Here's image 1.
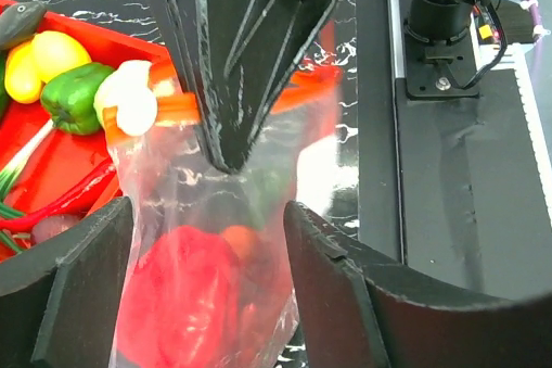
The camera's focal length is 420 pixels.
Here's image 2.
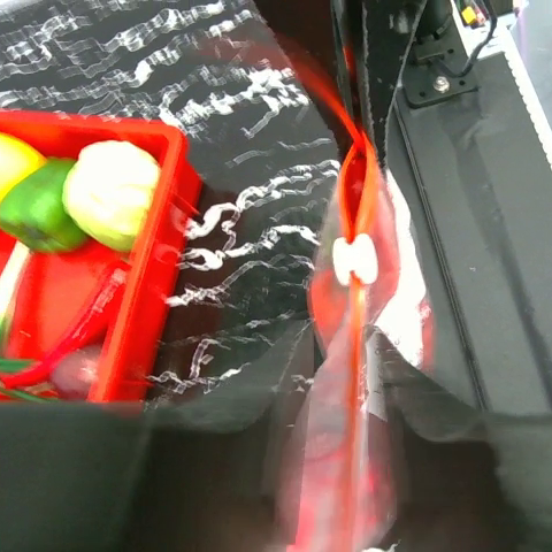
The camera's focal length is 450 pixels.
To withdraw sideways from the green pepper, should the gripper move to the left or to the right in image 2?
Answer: right
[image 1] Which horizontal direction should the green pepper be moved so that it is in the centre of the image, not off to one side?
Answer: right
